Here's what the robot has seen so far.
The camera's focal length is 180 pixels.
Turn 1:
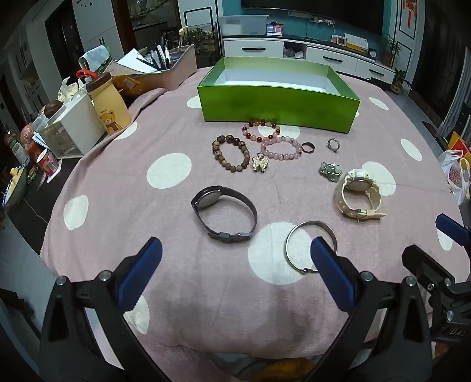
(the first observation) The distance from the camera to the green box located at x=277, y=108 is 10.8 inches.
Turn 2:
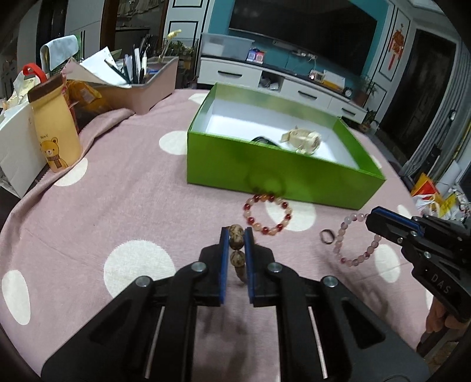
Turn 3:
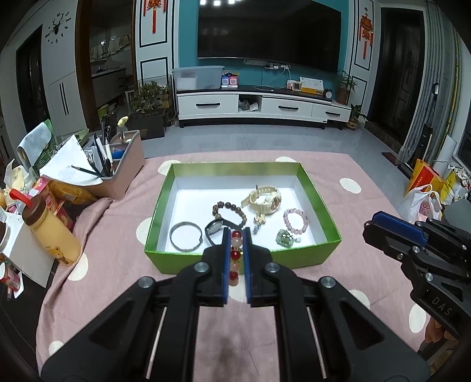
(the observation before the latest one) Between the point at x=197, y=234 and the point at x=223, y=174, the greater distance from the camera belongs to the point at x=223, y=174.
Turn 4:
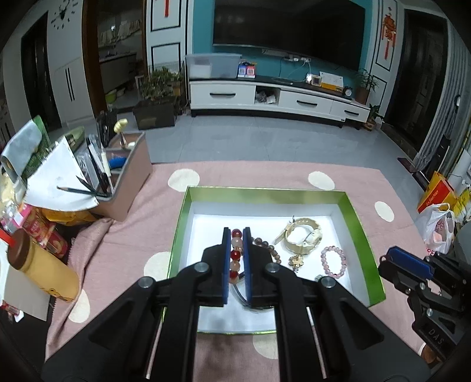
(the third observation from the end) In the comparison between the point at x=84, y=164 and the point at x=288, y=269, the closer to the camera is the point at x=288, y=269.
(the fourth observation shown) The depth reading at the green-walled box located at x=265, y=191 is 11.0 inches.
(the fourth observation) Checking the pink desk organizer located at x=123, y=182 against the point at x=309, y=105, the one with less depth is the pink desk organizer located at x=123, y=182.
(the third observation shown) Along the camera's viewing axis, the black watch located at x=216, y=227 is 12.0 inches out.
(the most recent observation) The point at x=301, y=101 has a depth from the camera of 61.7 inches.
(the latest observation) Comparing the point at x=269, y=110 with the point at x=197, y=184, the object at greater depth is the point at x=269, y=110.
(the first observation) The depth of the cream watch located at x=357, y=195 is 8.2 inches.
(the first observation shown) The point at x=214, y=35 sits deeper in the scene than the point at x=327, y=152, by 45.6 inches.
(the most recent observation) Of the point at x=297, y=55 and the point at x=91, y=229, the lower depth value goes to the point at x=91, y=229.
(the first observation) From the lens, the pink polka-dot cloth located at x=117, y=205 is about 8.7 inches away.
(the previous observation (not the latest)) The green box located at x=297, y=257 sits 9.2 inches from the camera.
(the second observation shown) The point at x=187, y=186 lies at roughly 8.5 inches from the camera.
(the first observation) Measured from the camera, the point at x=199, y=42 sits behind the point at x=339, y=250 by 50.7 inches.
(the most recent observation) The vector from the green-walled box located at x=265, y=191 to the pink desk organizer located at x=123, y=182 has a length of 10.0 inches.
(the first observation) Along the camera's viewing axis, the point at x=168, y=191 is 9.2 inches out.
